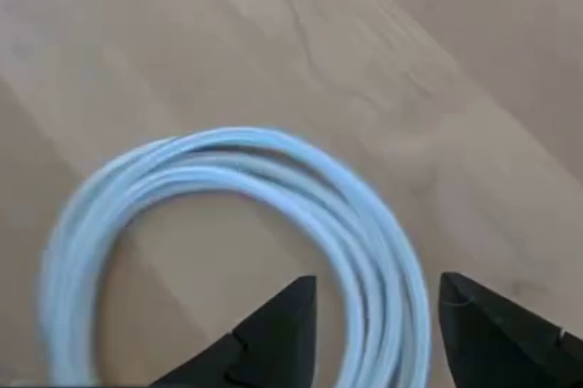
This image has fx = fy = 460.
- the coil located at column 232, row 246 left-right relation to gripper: left
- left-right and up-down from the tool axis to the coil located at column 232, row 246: 5.0 centimeters left / 2.1 centimeters down
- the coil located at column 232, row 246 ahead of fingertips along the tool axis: 7.1 centimeters
